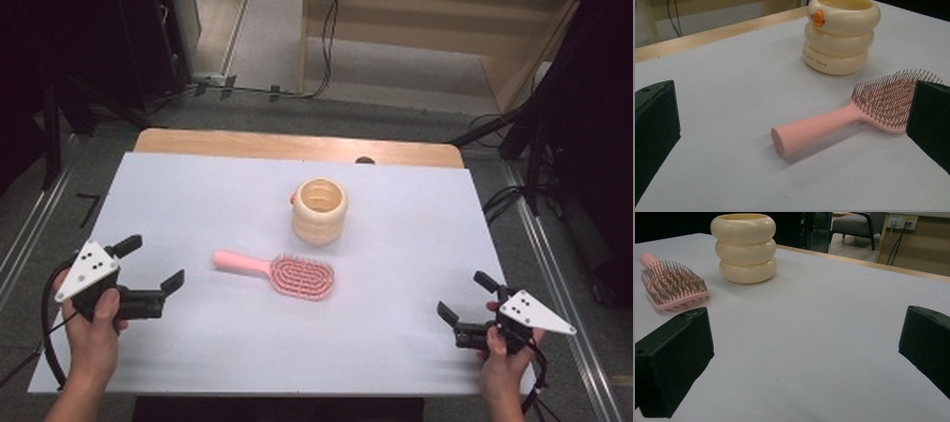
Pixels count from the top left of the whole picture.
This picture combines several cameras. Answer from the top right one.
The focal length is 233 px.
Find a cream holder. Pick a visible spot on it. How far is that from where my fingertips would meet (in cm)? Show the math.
Where the fingertips would meet: at (788, 88), depth ≈ 11.2 cm
Cream holder: at (841, 34), depth ≈ 31.4 cm
Forward = object depth − fingertip depth = 31.4 − 11.2 = 20.2 cm
Right of the fingertips ≈ 8.9 cm
Down from the fingertips ≈ -7.0 cm
Distance = √(forward² + right² + down²) = √(20.2² + 8.9² + (-7.0)²) = 23.2 cm
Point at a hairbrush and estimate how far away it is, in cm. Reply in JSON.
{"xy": [856, 114], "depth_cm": 25.8}
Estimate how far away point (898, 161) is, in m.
0.235
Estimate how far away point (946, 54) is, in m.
0.418
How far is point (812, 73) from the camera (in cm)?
36.1
